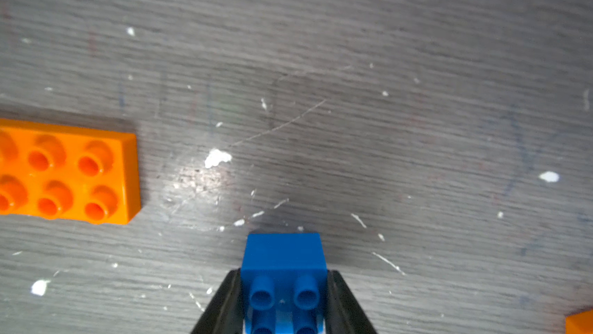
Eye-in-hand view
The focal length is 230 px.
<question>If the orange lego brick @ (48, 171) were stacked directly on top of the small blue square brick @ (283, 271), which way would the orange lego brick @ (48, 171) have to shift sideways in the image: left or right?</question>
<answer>right</answer>
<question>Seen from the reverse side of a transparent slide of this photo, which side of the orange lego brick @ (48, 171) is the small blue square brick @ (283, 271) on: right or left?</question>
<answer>left</answer>
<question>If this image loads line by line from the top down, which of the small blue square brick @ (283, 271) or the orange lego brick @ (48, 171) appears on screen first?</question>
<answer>the orange lego brick</answer>
